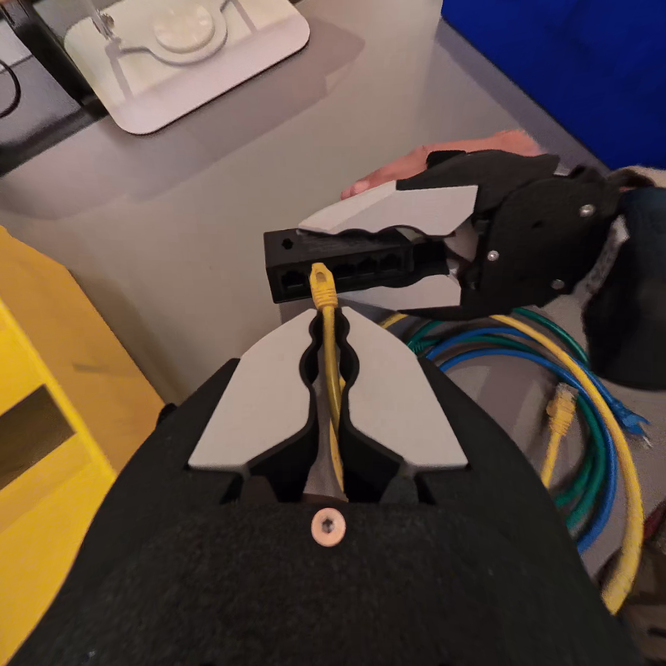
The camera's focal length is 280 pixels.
How far away from the viewer does the point at (7, 60) sit? Answer in centimeters.
Answer:
29.5
How far away from the viewer does the point at (312, 352) sit? Answer in centimeters.
Answer:
9.8
How far away from the viewer does the point at (447, 83) sit? Answer in centimeters.
Answer:
29.1
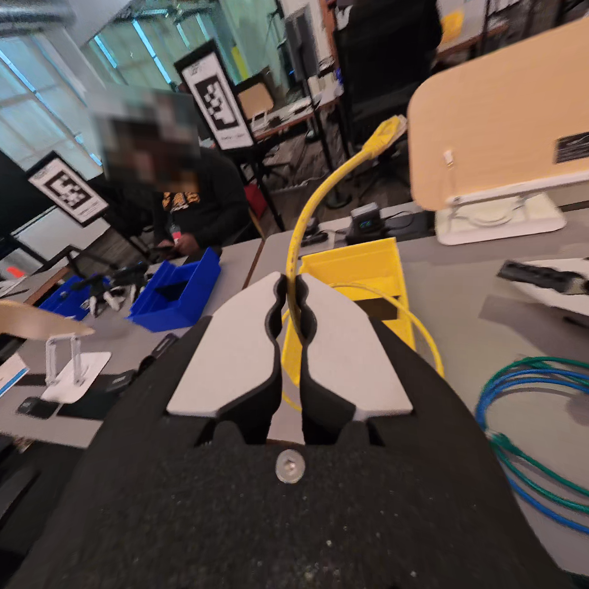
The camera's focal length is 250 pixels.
How far away from the viewer does the point at (366, 202) sit? Answer in centimeters.
Answer:
201.2
How far away from the viewer does the point at (57, 212) sit? Answer in centimeters.
Answer:
406.9
How far away from the viewer does the point at (469, 100) sit? Answer in centimeters.
Answer:
44.1
